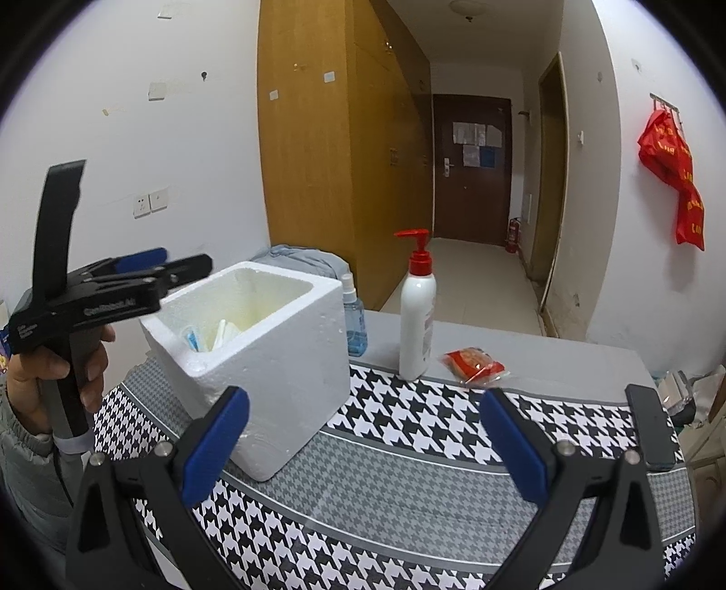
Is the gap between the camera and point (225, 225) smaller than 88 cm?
No.
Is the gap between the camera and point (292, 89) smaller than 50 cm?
No.
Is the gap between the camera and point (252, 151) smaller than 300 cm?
Yes.
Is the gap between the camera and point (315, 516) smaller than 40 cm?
Yes.
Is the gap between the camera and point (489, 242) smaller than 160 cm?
No.
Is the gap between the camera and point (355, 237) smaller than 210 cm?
Yes.
